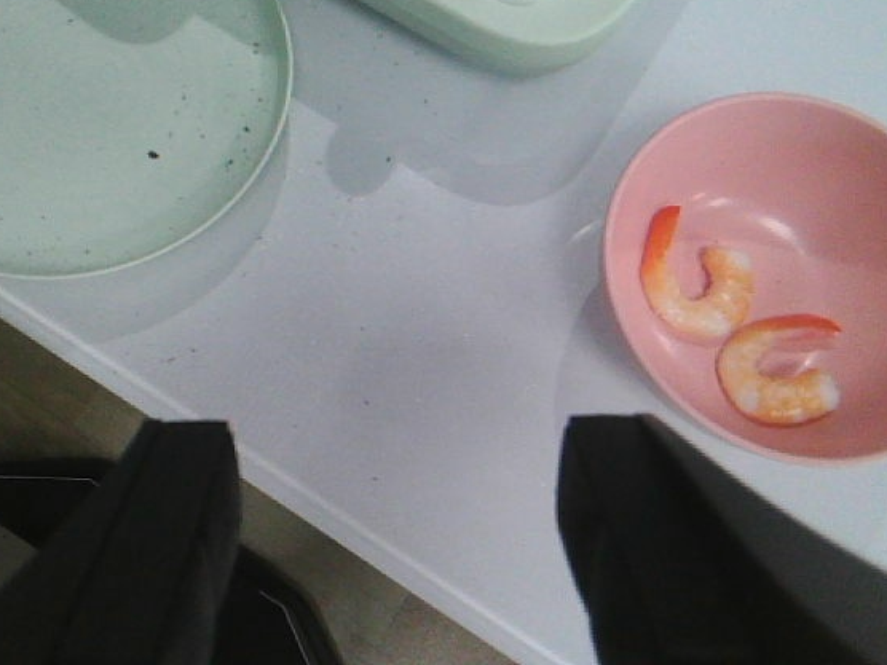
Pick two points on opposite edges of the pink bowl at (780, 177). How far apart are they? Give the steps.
True size ≈ 13.0 cm
Edge pixels: (750, 94), (750, 447)
Size in pixels = 447 - 94 = 353 px
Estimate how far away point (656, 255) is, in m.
0.323
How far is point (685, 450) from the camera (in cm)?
9.4
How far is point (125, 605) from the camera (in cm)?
7.6
